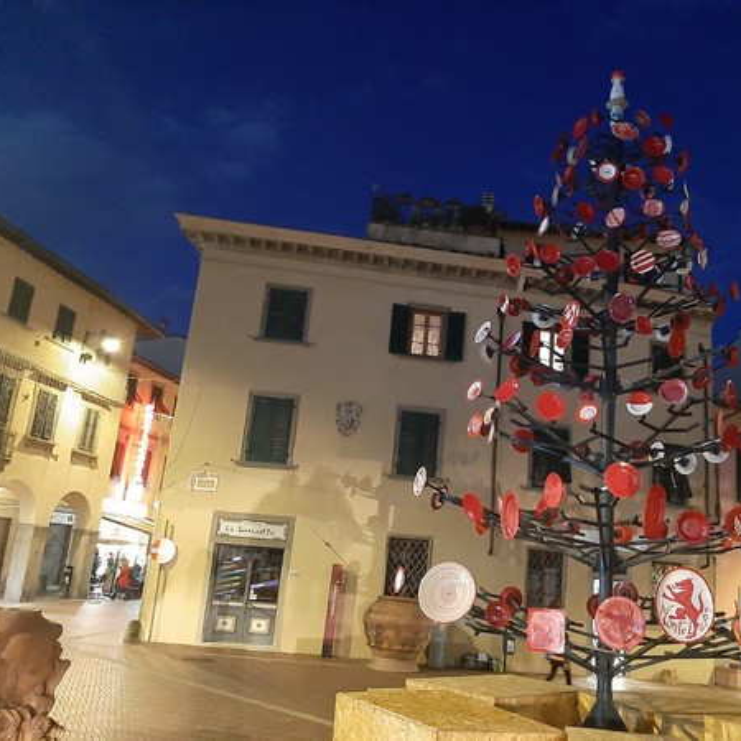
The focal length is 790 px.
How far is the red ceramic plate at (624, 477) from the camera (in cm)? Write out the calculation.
Opposite edges: (621, 461), (621, 498)
Actual span ≈ 25.1 cm
Apparent span = 498 − 461 = 37 px
Depth = focal length × actual span ÷ apparent span = 790 × 25.1 ÷ 37 = 535.9 cm
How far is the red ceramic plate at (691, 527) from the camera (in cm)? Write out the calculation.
Opposite edges: (675, 527), (710, 527)
Actual span ≈ 25.5 cm
Apparent span = 710 − 675 = 35 px
Depth = focal length × actual span ÷ apparent span = 790 × 25.5 ÷ 35 = 575.6 cm
